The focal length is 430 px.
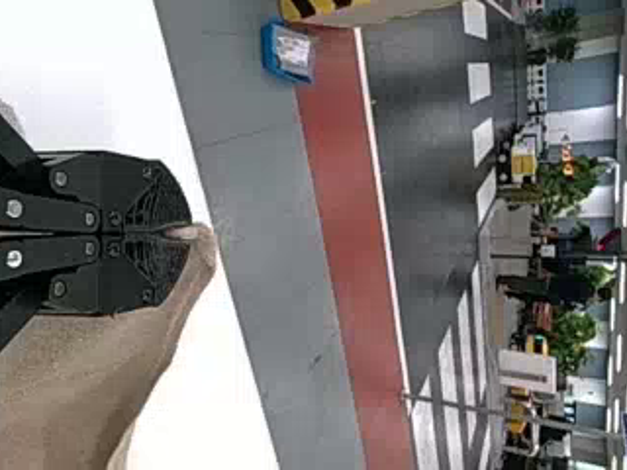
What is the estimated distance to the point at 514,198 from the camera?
7972mm

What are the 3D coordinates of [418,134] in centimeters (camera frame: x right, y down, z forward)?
(98.4, -94.4, 392.5)

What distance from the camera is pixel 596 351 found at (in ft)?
37.655

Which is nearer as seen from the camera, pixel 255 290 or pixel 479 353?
pixel 255 290

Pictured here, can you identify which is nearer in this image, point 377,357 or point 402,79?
point 377,357

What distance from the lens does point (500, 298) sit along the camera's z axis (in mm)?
7897

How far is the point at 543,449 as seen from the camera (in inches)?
331.22

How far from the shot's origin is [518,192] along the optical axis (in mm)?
7940

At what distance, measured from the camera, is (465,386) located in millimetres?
5462

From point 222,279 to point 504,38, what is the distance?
10.545 metres

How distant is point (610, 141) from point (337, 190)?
44.083 feet

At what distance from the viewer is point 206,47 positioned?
5.348 feet

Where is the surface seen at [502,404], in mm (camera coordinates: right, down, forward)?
(3527, 3160, 7727)

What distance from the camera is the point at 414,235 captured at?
380.2 cm

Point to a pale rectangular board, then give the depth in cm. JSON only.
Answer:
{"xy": [530, 373], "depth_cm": 672.7}

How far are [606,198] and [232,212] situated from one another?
1319.7 cm

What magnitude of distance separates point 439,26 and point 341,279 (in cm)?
345.4

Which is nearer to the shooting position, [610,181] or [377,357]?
[377,357]
